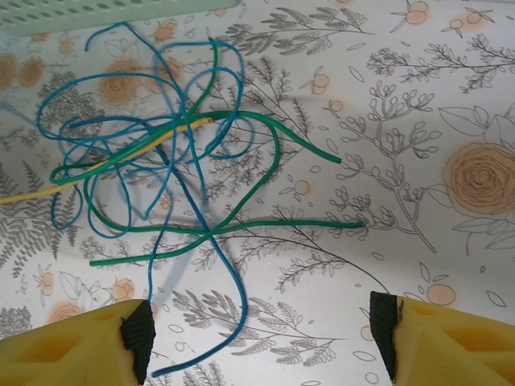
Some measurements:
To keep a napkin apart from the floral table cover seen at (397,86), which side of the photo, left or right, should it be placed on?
Left.
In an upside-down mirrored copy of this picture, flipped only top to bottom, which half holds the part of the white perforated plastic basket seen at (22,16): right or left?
Left.
